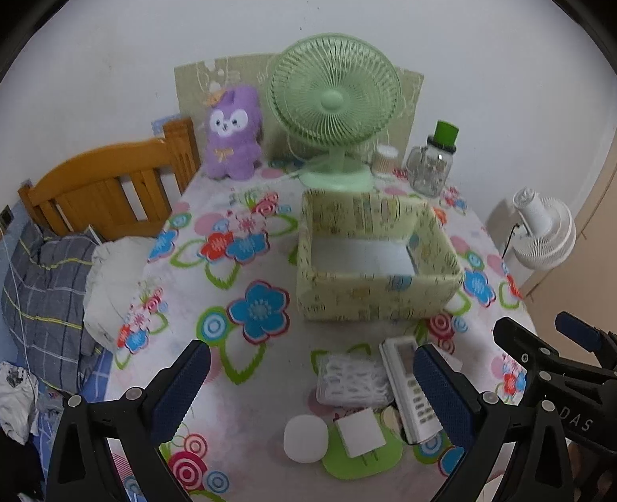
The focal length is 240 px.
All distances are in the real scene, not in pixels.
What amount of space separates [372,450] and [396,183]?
1.813 feet

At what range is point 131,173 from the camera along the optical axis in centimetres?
55.9

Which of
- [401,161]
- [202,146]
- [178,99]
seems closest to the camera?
[178,99]

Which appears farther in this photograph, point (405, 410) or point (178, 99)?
point (178, 99)

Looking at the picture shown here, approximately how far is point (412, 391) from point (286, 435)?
0.449ft

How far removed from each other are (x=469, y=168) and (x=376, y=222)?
1.728ft

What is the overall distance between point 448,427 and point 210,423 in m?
0.255

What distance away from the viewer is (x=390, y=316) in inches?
11.66

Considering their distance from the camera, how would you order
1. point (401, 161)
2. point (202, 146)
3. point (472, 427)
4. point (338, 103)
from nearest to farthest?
point (472, 427)
point (338, 103)
point (202, 146)
point (401, 161)

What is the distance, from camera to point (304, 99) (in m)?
0.328

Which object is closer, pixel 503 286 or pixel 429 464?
pixel 429 464

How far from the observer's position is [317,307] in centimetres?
27.4

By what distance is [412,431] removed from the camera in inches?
6.95

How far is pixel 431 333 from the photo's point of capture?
11.75 inches

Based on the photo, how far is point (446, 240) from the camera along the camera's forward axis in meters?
0.289

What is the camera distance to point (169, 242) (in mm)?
394

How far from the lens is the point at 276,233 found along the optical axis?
41.9 centimetres

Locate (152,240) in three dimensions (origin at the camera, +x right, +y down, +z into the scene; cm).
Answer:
(-37.3, -3.2, 50.0)

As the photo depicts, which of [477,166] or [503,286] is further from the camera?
[477,166]

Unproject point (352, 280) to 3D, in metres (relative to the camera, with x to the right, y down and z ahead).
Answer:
(0.043, 0.029, 0.235)

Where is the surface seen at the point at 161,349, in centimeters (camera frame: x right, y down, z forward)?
(-19.7, 12.7, 26.2)

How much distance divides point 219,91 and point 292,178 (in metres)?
0.286

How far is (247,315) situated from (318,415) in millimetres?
157
